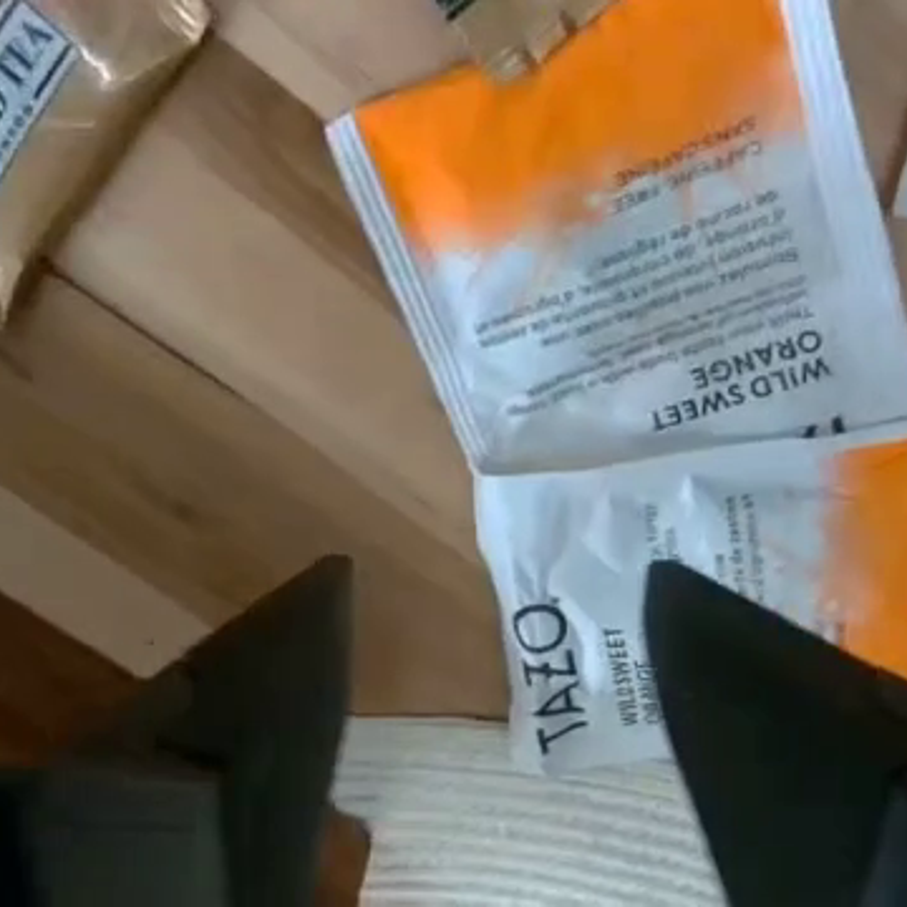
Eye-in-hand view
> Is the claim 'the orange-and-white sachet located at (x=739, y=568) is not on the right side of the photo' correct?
no
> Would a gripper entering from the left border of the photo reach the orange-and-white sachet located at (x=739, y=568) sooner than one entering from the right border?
no
